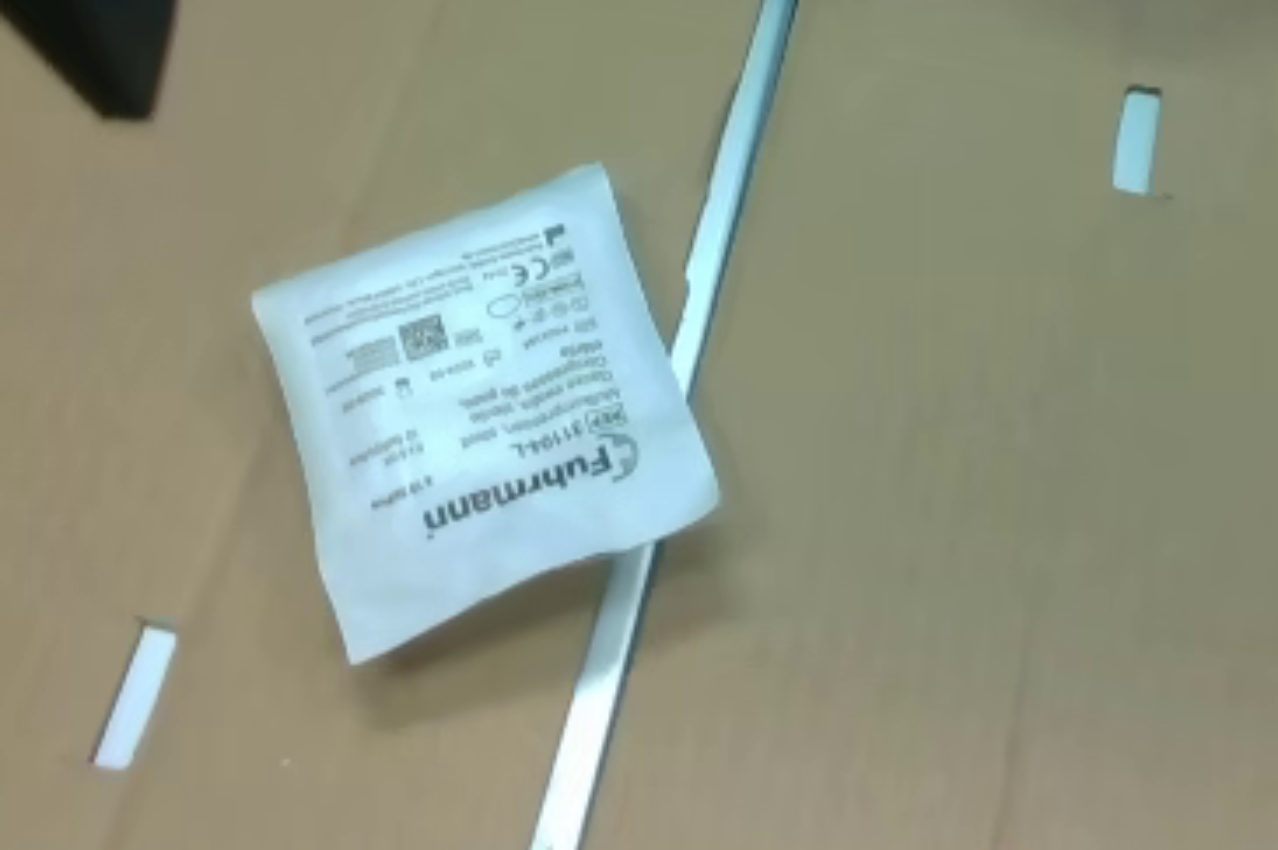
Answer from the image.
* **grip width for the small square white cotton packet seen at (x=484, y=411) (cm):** 7.1
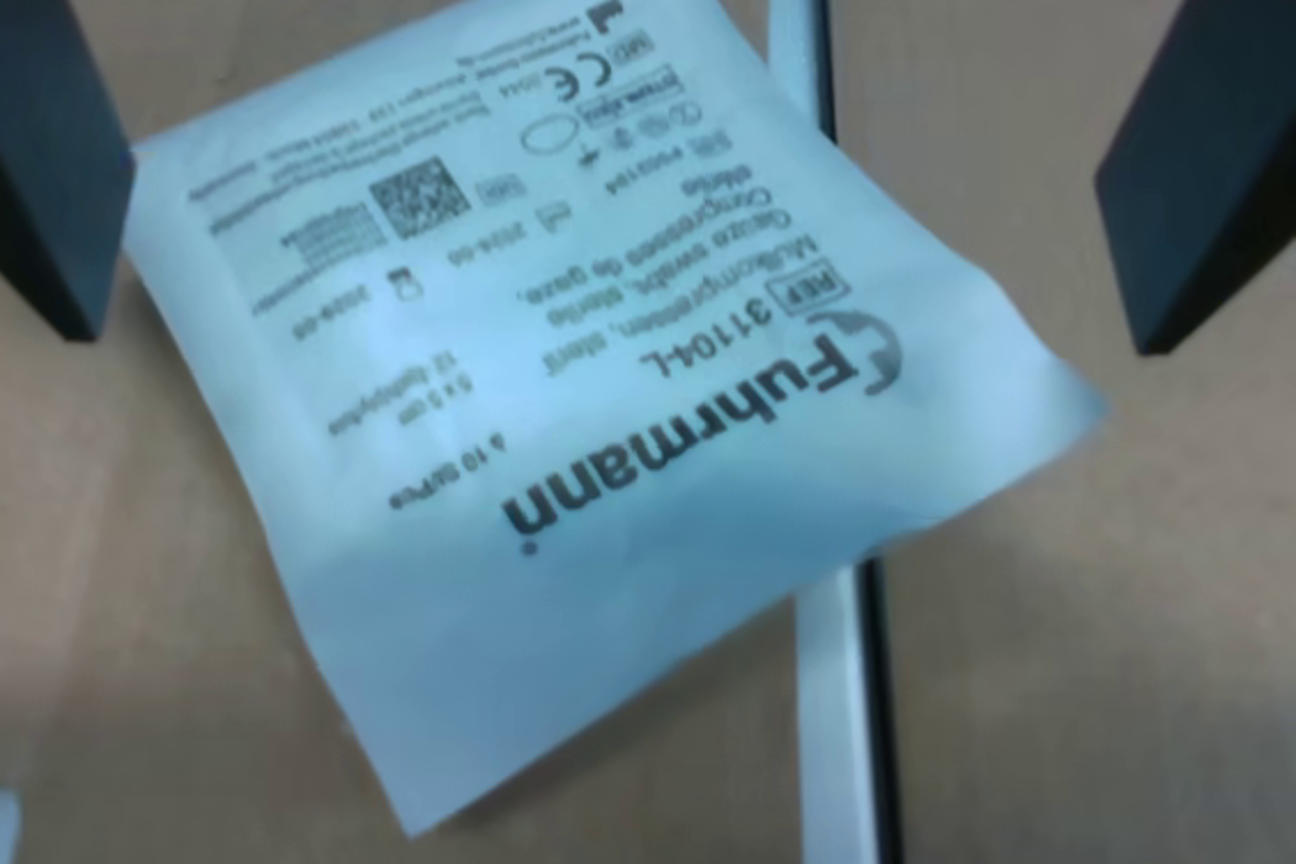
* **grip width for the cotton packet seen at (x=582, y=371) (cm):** 7.1
